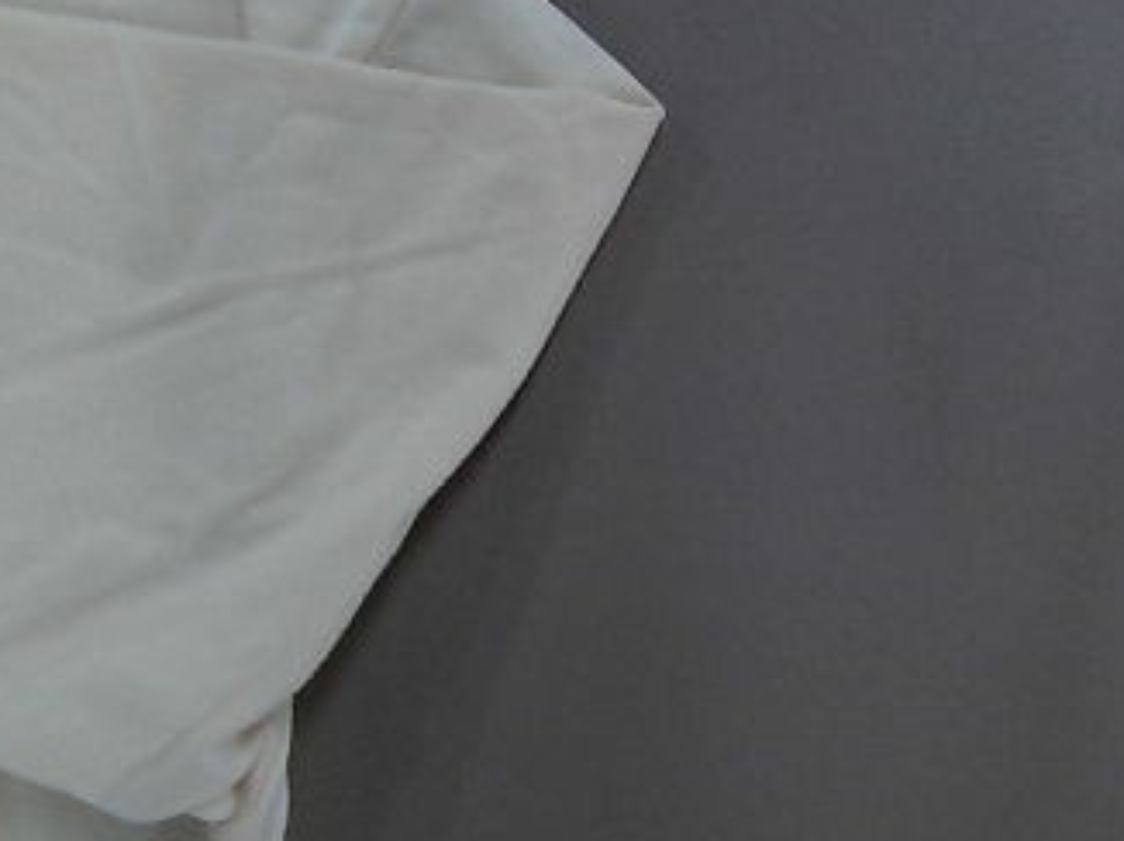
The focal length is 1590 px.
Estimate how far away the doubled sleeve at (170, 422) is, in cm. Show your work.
True span ≈ 15.2 cm
Opposite edges: (170, 32), (170, 815)
Apparent span = 815 − 32 = 783 px
Distance from the camera = focal length × true span / apparent span = 1590 × 15.2 / 783 = 30.9 cm
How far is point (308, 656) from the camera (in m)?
0.297
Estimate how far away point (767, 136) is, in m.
0.314
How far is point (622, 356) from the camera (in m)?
0.312
